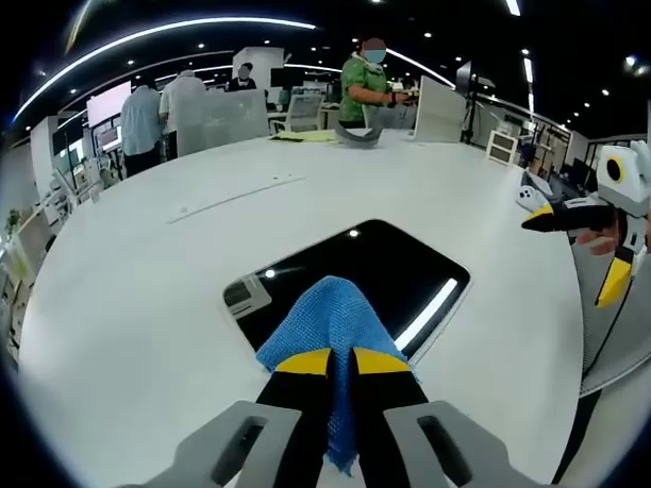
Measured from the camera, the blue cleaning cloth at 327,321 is 129 mm away.
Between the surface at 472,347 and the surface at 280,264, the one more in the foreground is the surface at 472,347.
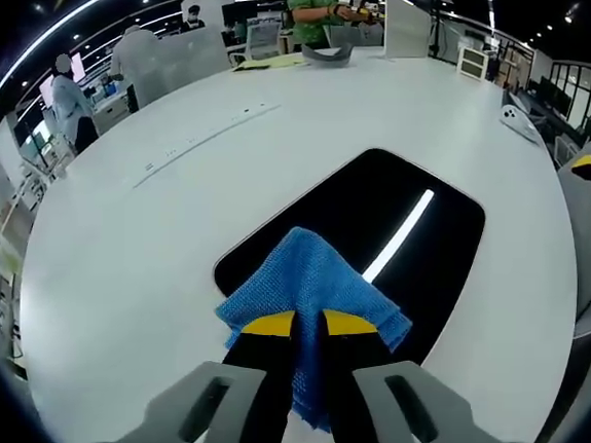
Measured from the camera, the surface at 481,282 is 128 mm away.
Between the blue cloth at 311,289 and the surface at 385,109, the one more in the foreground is the blue cloth at 311,289.
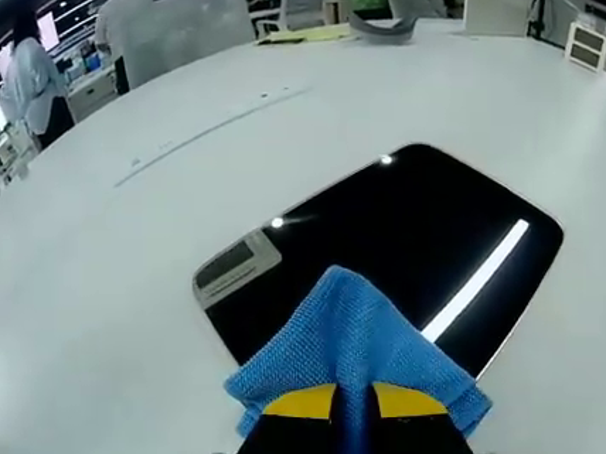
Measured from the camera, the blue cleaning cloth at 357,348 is 114 mm away.
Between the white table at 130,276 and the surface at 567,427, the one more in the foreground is the surface at 567,427.
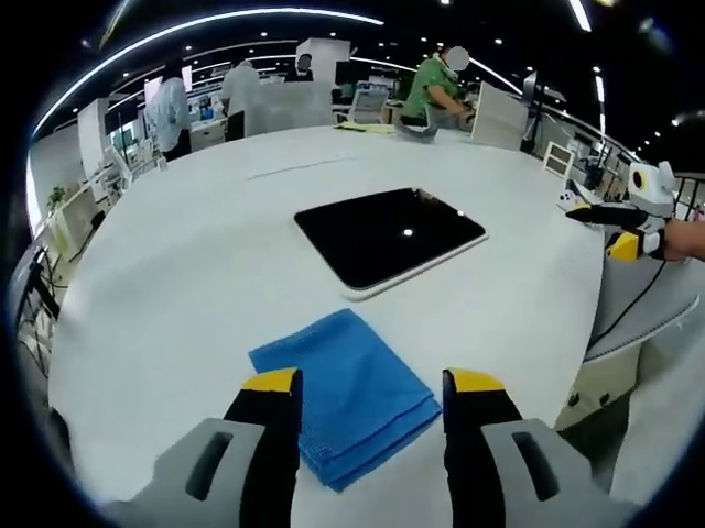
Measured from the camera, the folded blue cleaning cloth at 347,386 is 134 mm away.
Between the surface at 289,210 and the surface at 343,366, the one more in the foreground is the surface at 343,366.
